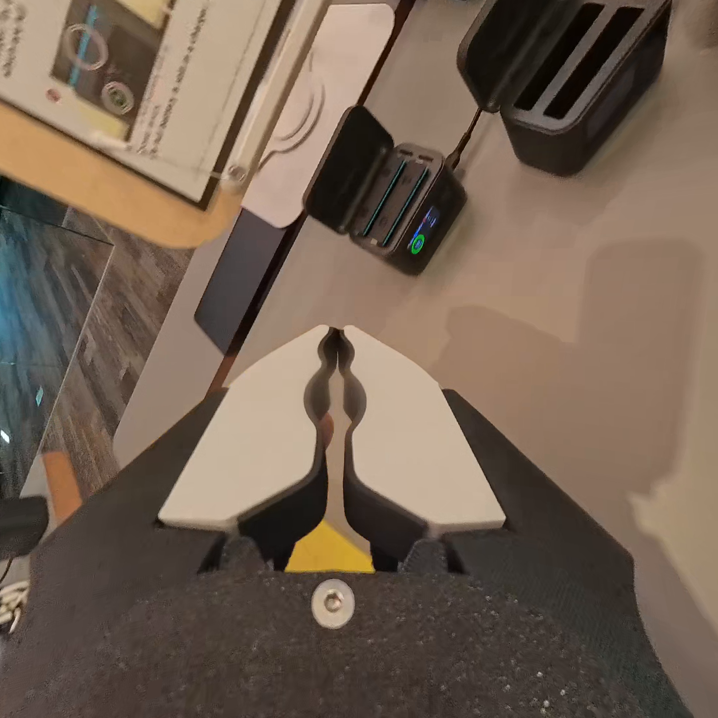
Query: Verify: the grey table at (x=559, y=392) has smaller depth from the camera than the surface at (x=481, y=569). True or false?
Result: False
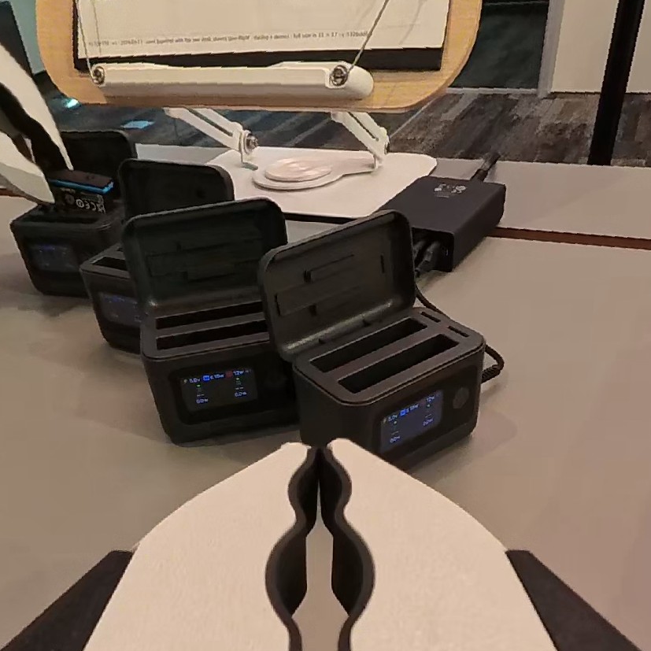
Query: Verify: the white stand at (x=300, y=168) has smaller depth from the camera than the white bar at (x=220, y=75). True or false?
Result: False
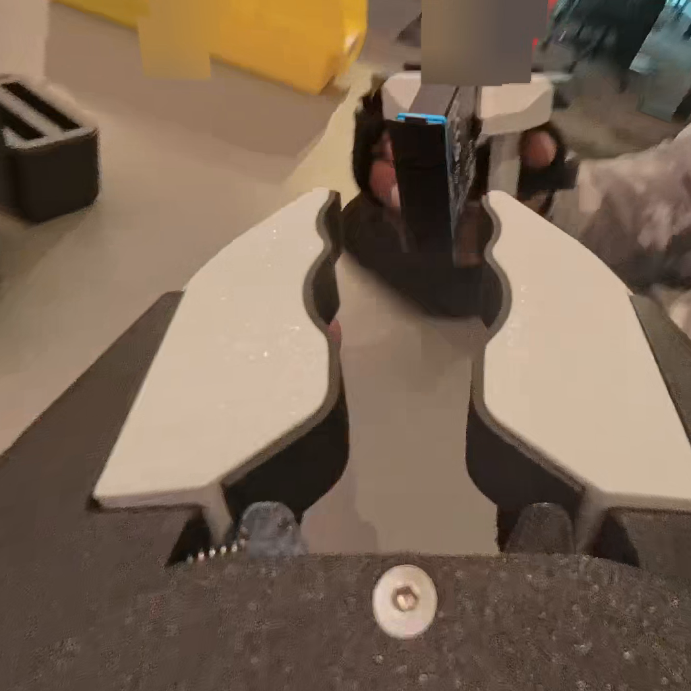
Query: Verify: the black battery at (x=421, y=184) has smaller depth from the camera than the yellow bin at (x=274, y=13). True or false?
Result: True
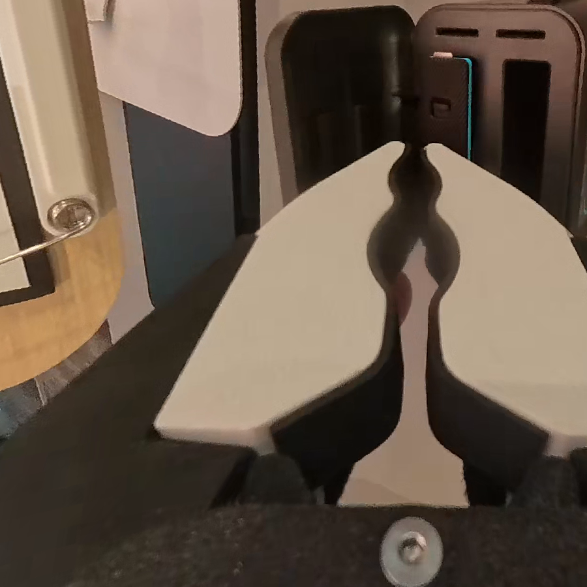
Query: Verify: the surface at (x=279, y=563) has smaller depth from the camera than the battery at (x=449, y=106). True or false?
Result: True
